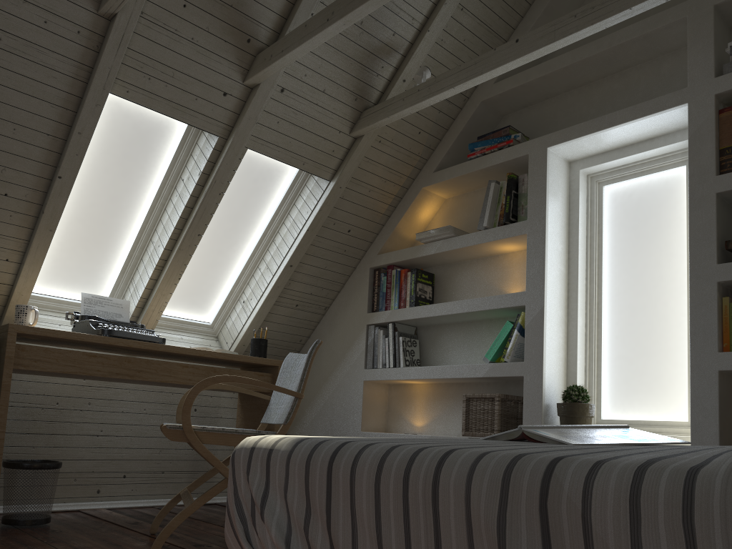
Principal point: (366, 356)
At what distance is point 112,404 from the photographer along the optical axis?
3251 millimetres

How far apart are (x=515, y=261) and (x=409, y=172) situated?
0.76 metres

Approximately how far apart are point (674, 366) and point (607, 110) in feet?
3.94

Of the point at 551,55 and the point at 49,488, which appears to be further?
the point at 551,55

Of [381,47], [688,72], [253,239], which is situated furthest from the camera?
[253,239]

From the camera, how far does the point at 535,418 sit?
273 centimetres

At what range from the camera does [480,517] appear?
0.65 meters

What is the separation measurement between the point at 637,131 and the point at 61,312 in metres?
2.84

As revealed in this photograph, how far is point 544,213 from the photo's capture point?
282 cm

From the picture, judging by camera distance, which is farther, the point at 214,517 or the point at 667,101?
the point at 214,517

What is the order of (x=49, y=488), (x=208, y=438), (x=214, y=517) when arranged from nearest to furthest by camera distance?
(x=208, y=438), (x=49, y=488), (x=214, y=517)

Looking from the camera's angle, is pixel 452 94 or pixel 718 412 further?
pixel 452 94

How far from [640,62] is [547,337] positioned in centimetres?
128

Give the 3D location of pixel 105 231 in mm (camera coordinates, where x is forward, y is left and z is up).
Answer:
(3099, 1284, 613)

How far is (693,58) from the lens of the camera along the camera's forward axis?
2.42 metres

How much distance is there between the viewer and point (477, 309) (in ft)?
9.93

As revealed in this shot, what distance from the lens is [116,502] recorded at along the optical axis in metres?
3.22

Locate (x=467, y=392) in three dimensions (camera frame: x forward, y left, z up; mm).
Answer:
(3264, -525, -190)

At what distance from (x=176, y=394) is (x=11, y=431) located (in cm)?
84

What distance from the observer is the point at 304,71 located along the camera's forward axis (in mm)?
2715

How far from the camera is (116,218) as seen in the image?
3.08 m

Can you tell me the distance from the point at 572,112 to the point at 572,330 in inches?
41.6

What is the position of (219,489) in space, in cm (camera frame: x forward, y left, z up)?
(217, 50, -46)
